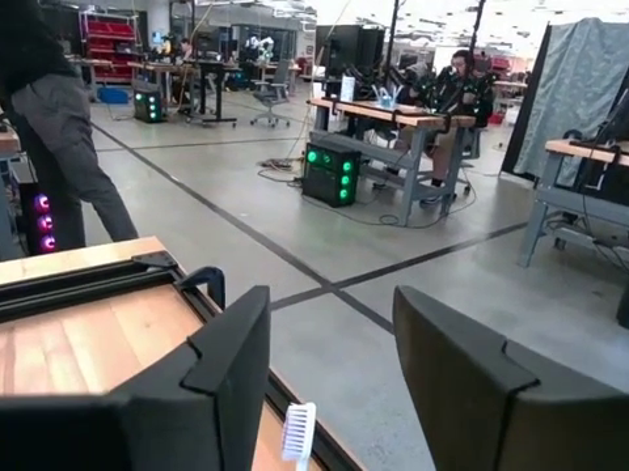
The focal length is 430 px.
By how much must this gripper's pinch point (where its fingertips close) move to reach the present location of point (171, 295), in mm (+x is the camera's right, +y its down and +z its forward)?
(-228, 74, 538)

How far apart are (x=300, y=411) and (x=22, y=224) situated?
2.462 metres

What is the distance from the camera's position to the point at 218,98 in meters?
6.328

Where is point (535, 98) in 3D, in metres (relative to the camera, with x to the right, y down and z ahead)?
(2.397, -1.490, 4.682)

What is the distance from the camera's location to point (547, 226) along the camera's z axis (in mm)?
2910

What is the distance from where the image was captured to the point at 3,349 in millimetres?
497

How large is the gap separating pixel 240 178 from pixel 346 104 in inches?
51.76

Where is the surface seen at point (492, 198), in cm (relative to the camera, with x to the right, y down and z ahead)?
(177.8, -37.7, 433.1)

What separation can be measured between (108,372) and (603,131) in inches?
122.67

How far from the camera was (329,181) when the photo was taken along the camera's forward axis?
3655mm

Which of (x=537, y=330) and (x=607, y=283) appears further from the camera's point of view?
(x=607, y=283)

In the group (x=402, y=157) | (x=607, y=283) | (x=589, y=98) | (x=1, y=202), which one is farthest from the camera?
(x=589, y=98)

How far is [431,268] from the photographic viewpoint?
9.026 feet

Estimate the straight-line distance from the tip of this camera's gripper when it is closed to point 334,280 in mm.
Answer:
2383

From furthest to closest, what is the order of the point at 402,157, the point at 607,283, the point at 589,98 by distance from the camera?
1. the point at 589,98
2. the point at 402,157
3. the point at 607,283

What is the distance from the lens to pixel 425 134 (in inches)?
128.69

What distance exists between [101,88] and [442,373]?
7791 mm

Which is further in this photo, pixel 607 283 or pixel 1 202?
pixel 607 283

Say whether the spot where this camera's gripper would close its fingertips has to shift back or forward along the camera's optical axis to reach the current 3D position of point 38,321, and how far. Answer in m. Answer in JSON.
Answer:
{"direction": "forward", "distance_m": 0.447}

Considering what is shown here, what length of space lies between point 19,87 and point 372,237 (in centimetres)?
230.5

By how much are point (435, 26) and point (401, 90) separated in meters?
1.469

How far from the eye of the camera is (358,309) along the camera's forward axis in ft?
7.290

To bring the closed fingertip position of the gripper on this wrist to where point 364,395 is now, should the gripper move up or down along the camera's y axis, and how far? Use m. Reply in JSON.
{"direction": "down", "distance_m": 0.606}

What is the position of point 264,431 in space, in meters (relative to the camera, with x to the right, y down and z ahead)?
(-0.052, 0.199, 0.431)

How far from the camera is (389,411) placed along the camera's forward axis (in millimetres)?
1599

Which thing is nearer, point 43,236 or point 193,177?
point 43,236

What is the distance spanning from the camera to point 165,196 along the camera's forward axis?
138.41 inches
